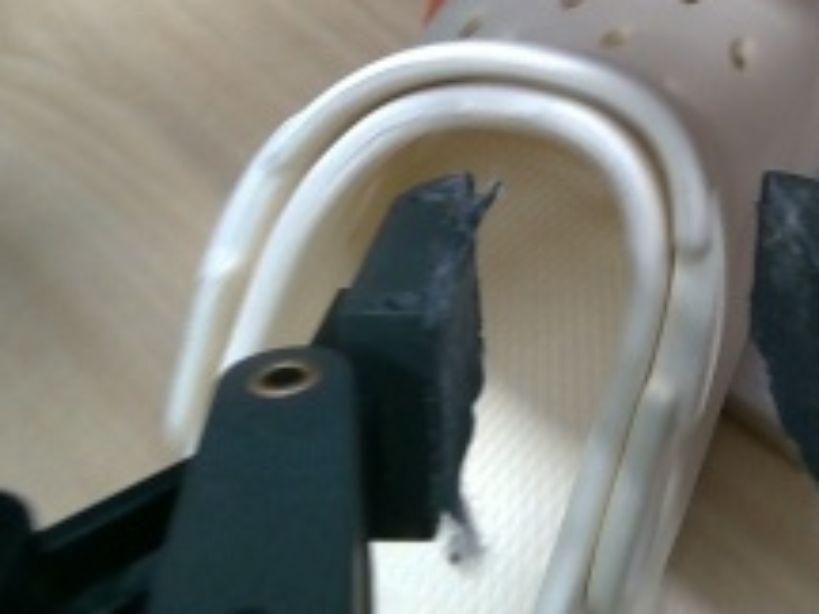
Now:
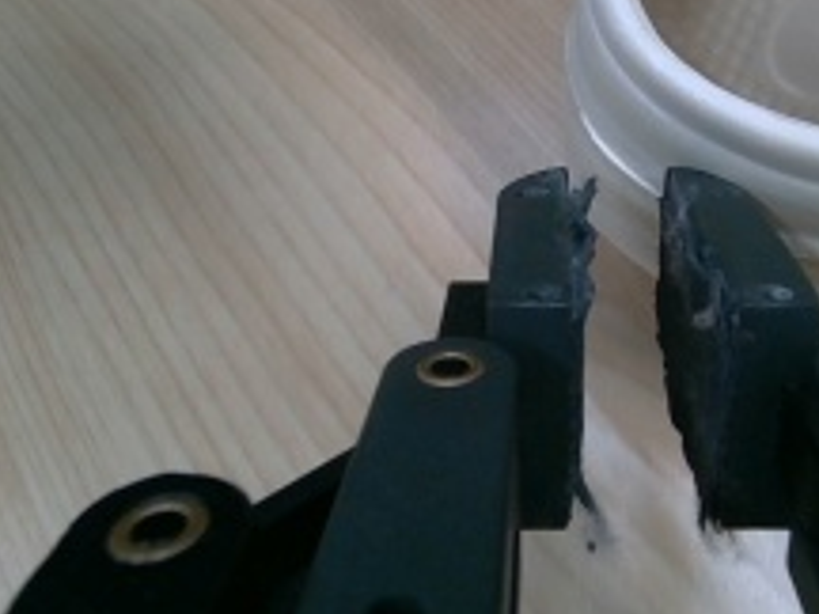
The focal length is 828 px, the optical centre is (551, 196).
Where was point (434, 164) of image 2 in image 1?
hidden
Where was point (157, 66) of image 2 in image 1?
[48, 235]
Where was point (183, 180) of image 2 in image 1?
[78, 325]
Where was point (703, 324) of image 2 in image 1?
on the gripper
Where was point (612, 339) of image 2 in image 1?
hidden
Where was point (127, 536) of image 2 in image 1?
on the gripper
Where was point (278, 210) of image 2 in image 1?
[153, 339]
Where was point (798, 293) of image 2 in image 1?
on the gripper
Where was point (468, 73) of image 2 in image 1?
hidden
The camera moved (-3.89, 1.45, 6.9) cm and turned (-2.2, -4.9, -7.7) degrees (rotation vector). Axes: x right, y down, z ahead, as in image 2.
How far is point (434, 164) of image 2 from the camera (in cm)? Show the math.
Same point in image 1: hidden, so can't triangulate
Depth by eye ≈ 17.7 cm
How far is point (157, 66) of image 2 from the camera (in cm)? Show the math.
Same point in image 1: (48, 235)
Lens distortion: small
Corrected for the turn = (48, 235) rotated by (2.2, 4.9, 7.7) degrees = (141, 142)
Disparity in y = 142 - 66 = 76 px
Pixels from centre = 142 - 196 = -54 px
Depth = (focal length * move down - pixels from centre * move ahead) / disparity = (828 * 1.45 - (-54) * 6.9) / 76 = (1200.6 - (-372.6)) / 76 = 1573.2 / 76 = 20.7 cm
